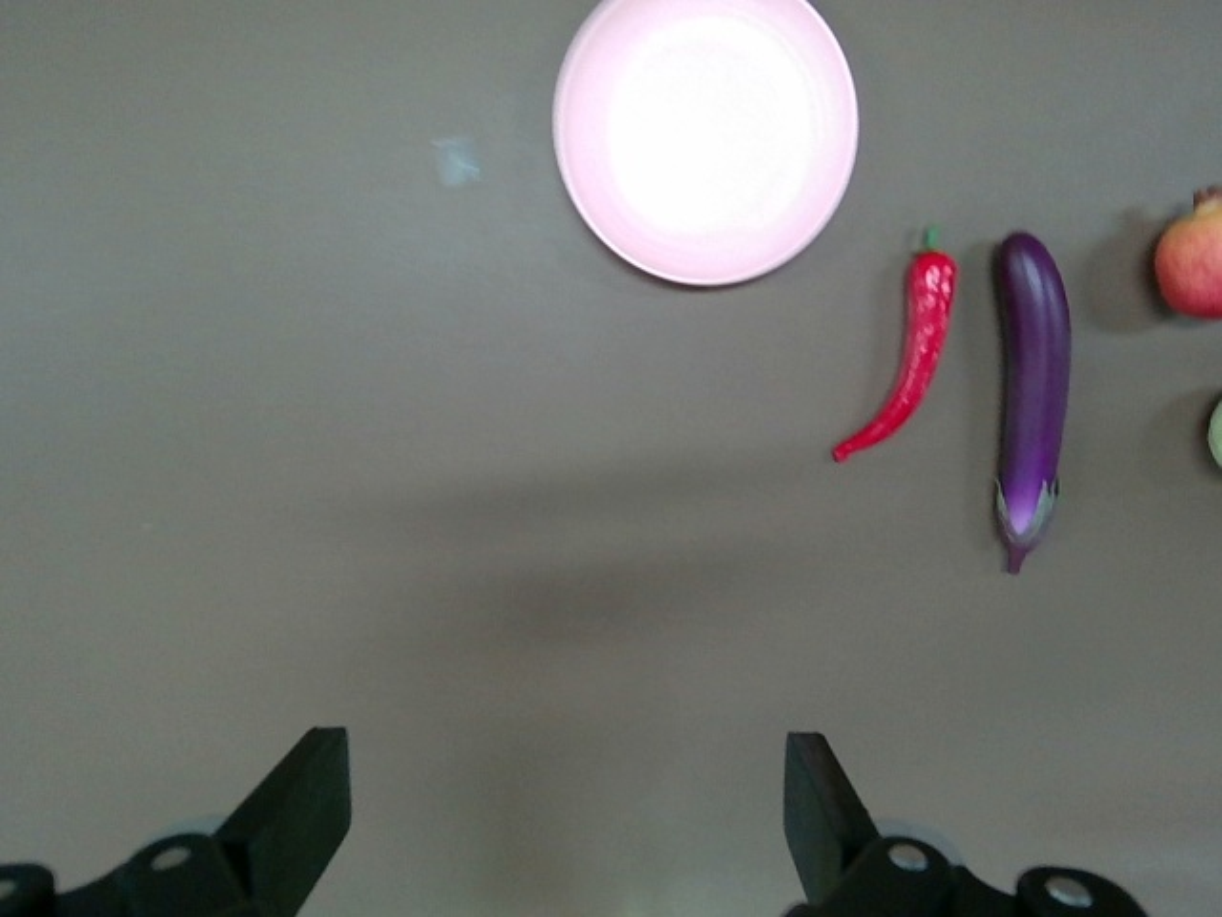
If the purple eggplant were slid straight up to the top edge of the photo, would it still be in the right half?
Answer:
Yes
Facing the lens head-on, would the purple eggplant be off to your right or left?
Answer:
Left
